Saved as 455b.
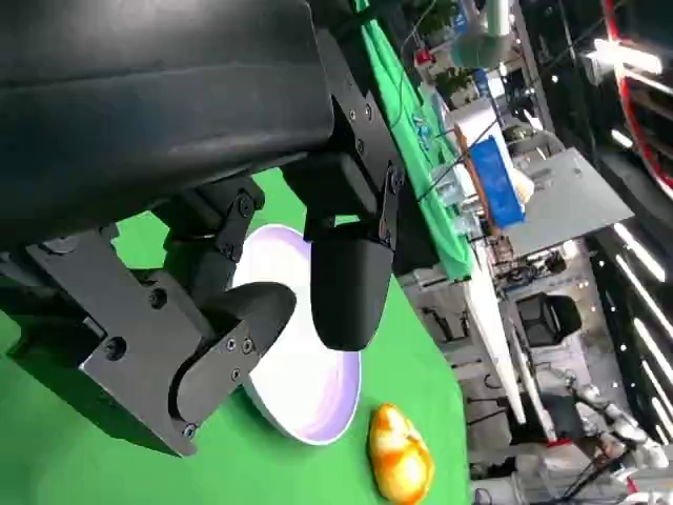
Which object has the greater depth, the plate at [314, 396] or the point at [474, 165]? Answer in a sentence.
As for the plate at [314, 396] and the point at [474, 165], the farther away is the point at [474, 165].
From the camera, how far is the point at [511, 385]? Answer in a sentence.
Measured from the camera, the point at [511, 385] is 1.47 m away.
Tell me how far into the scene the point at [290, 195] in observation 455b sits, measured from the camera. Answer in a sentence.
The distance between the lens and the point at [290, 195] in observation 455b is 0.49 m.
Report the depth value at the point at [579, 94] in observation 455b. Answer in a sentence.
The distance between the lens and the point at [579, 94] in observation 455b is 4.22 m.
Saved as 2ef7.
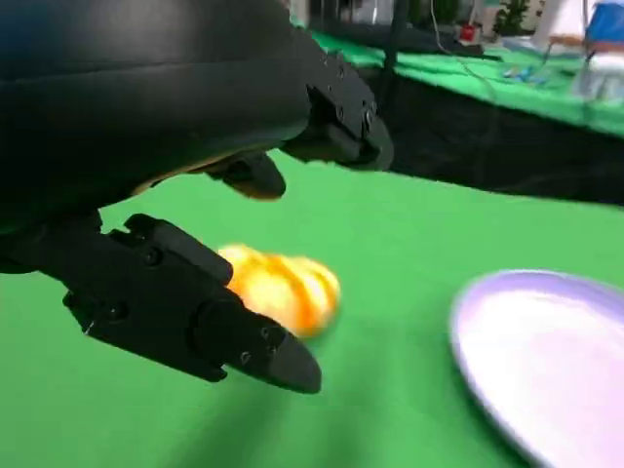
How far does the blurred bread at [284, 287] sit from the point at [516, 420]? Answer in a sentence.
In the real scene, the point at [516, 420] and the blurred bread at [284, 287] are separated by 0.16 m, point to point.
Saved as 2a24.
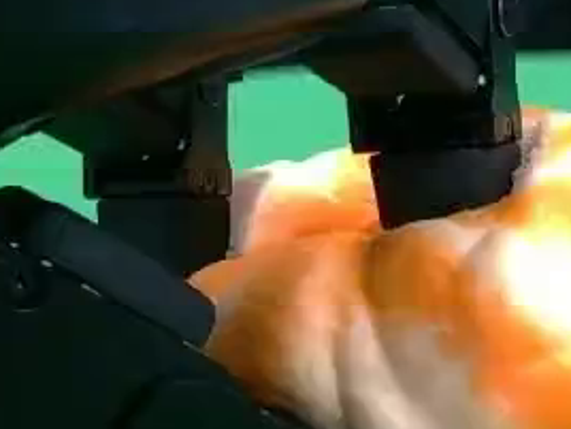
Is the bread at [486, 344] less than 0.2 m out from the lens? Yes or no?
yes
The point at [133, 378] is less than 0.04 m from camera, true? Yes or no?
no
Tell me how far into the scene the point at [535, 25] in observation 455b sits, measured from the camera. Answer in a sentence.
The camera is separated from the point at [535, 25] in observation 455b by 4.09 m.
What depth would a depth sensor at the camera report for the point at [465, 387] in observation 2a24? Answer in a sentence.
The estimated depth of the point at [465, 387] in observation 2a24 from the camera is 0.11 m.
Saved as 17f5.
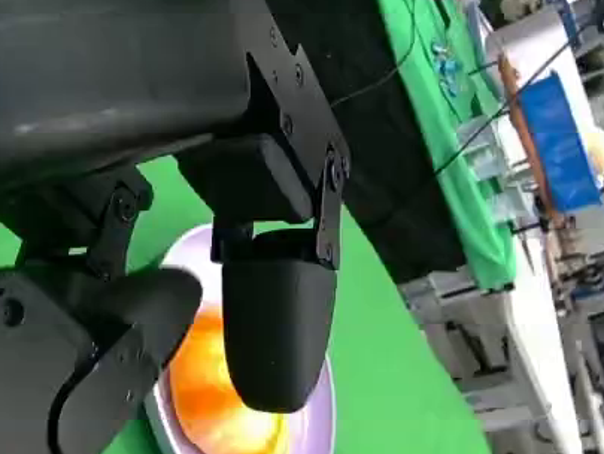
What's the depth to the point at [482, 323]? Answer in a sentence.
The distance from the camera to the point at [482, 323] comes out to 3.86 m.
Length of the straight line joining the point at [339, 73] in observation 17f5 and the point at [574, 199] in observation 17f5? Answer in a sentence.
In the real scene, the point at [339, 73] in observation 17f5 and the point at [574, 199] in observation 17f5 are separated by 0.50 m, point to point.
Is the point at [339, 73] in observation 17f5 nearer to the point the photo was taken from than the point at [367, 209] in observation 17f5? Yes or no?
yes
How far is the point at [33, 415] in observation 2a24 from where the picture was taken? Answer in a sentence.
The point at [33, 415] in observation 2a24 sits 0.09 m from the camera.
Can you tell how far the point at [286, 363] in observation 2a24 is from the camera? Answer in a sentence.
The estimated depth of the point at [286, 363] in observation 2a24 from the camera is 0.12 m.
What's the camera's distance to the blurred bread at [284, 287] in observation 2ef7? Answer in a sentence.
The scene depth at the blurred bread at [284, 287] in observation 2ef7 is 0.24 m.
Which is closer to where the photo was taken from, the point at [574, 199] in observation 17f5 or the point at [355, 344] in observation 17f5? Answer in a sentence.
When the point at [574, 199] in observation 17f5 and the point at [355, 344] in observation 17f5 are compared by distance to the camera, the closer is the point at [355, 344] in observation 17f5.
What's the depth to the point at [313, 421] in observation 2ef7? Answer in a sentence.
The camera sees the point at [313, 421] in observation 2ef7 at a depth of 0.22 m.
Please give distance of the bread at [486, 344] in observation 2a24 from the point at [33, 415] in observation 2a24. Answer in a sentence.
As the crow flies, the bread at [486, 344] in observation 2a24 to the point at [33, 415] in observation 2a24 is 0.06 m.
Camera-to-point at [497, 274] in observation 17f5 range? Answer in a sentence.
By my estimate, the point at [497, 274] in observation 17f5 is 1.06 m from the camera.
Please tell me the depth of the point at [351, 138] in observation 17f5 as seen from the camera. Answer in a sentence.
The scene depth at the point at [351, 138] in observation 17f5 is 0.92 m.
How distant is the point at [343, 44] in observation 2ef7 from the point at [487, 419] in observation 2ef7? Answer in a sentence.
The real-world distance between the point at [487, 419] in observation 2ef7 and the point at [343, 44] in observation 2ef7 is approximately 0.77 m.
